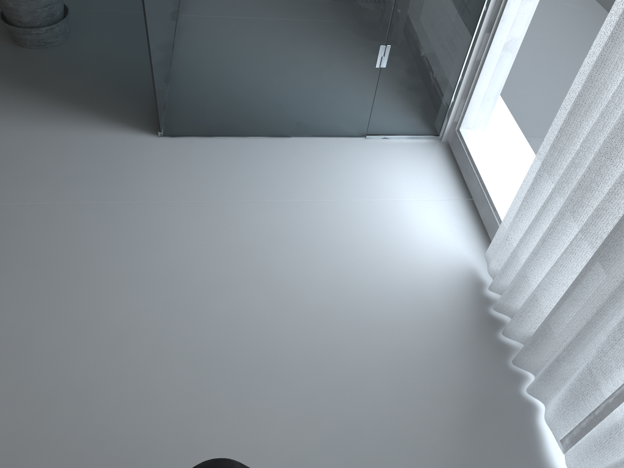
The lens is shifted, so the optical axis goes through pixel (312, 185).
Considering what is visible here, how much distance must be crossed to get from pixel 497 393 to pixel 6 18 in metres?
2.51

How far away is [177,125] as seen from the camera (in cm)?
212

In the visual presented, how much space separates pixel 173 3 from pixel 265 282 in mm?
957

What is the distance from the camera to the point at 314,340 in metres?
1.59

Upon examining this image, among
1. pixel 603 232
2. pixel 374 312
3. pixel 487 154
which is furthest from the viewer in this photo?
pixel 487 154

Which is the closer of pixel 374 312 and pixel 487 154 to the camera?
pixel 374 312

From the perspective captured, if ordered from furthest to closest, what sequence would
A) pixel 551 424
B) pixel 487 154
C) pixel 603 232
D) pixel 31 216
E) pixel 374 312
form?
pixel 487 154 → pixel 31 216 → pixel 374 312 → pixel 551 424 → pixel 603 232

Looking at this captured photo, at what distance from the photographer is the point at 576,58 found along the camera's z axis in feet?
5.00

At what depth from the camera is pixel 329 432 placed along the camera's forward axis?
1.41 meters

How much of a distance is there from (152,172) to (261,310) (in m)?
0.72

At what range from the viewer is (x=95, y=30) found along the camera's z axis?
8.75 ft

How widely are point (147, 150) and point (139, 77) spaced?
0.50m

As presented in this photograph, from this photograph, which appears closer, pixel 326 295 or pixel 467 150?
pixel 326 295

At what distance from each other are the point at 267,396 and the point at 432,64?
4.33 feet

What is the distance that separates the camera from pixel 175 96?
6.64 feet

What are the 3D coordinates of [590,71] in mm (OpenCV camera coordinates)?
(621, -255, 1198)

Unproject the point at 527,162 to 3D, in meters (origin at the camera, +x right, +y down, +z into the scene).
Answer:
(0.71, -0.08, 1.78)

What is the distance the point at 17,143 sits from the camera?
205cm

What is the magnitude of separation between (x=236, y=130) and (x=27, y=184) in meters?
0.78

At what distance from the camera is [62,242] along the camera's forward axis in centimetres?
175

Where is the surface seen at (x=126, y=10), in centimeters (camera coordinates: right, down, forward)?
(-98, -93, 283)

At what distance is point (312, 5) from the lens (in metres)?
1.82

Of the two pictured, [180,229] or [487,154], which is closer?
[180,229]
